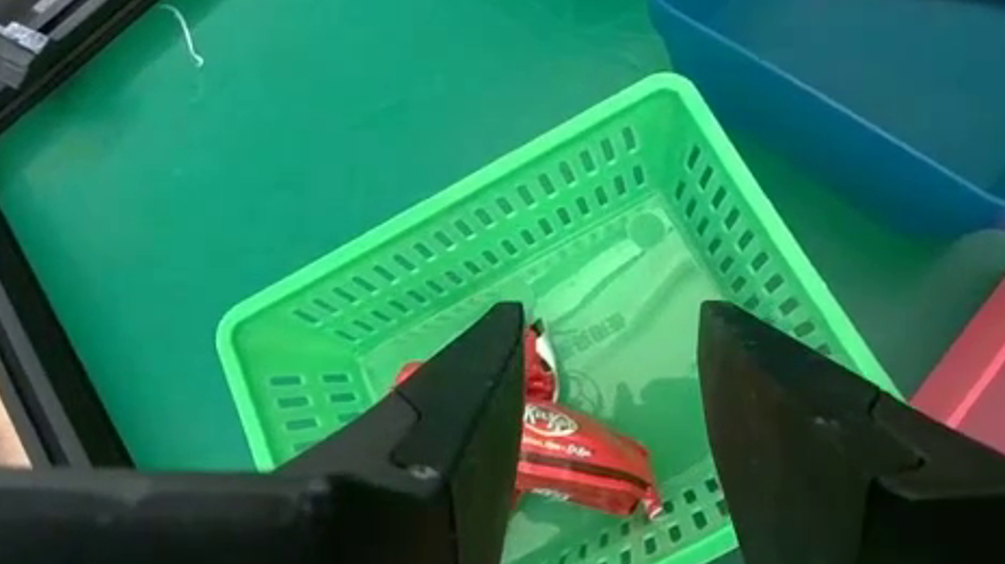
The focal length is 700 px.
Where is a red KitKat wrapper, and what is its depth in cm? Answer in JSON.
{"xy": [586, 465], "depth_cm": 19.2}
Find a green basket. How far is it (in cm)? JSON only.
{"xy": [614, 225], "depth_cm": 23.9}
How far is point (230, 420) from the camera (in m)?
0.25
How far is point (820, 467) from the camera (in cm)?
6.6
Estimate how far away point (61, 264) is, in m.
0.29
